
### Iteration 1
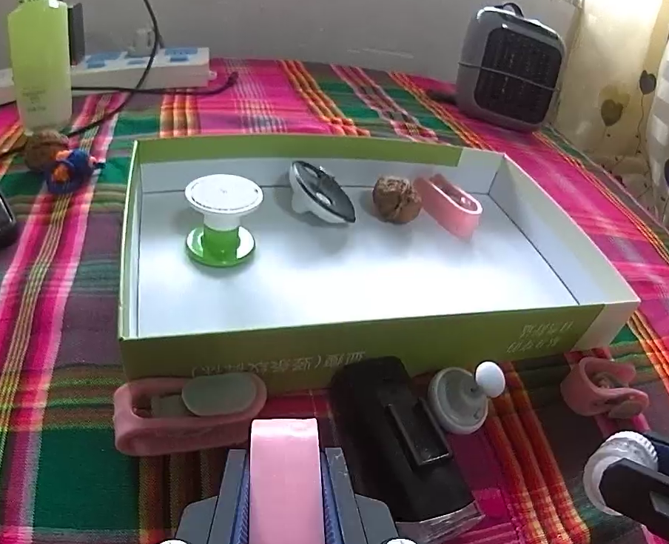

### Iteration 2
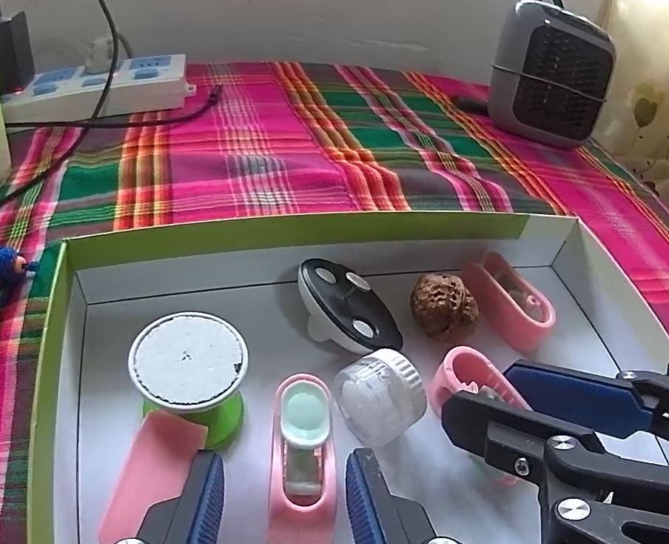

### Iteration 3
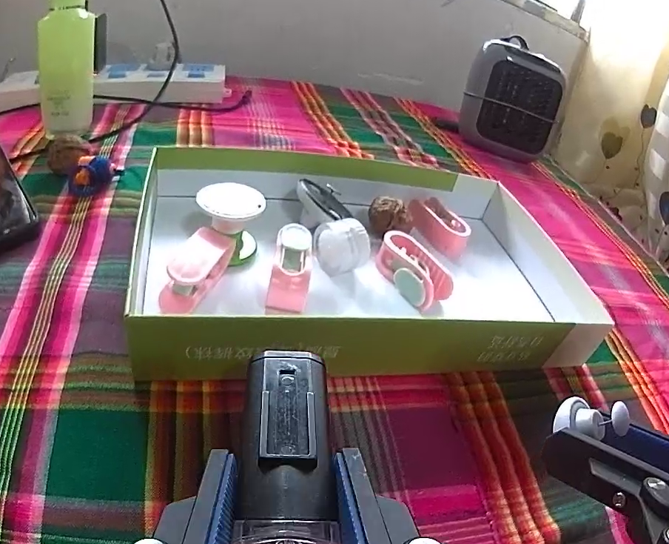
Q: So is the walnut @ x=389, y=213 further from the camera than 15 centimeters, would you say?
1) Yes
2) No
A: 1)
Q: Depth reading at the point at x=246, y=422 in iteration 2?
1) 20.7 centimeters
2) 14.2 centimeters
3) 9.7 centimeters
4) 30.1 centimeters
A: 2)
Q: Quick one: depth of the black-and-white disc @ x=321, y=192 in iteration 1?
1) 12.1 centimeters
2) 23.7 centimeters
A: 2)
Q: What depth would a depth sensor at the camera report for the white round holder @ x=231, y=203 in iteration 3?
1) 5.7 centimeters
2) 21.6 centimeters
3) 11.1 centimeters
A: 2)
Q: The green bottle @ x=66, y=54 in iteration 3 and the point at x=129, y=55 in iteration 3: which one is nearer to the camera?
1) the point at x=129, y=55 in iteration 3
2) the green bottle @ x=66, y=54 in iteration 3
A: 2)
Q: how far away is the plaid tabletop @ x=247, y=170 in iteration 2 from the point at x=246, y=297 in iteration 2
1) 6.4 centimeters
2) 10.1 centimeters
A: 2)
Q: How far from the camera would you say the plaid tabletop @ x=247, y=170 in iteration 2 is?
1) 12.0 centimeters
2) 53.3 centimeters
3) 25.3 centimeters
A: 3)
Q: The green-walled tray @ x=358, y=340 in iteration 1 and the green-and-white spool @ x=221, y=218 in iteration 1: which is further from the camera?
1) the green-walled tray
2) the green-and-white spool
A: 2)
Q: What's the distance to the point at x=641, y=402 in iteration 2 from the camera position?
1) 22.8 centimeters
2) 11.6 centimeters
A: 2)
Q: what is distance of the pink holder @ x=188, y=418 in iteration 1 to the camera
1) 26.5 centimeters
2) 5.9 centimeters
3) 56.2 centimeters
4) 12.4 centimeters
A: 4)
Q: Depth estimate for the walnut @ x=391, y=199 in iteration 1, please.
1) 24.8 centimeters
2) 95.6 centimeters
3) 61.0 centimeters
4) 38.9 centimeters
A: 1)
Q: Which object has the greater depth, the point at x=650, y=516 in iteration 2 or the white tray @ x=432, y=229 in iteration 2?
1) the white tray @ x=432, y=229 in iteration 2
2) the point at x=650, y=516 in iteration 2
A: 1)
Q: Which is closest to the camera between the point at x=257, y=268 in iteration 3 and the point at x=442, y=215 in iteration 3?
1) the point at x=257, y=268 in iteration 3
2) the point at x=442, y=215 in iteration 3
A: 1)
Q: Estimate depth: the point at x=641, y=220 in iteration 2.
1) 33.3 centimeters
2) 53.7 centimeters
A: 1)
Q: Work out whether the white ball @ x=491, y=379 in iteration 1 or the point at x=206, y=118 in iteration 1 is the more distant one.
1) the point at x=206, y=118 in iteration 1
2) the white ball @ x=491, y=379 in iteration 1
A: 1)
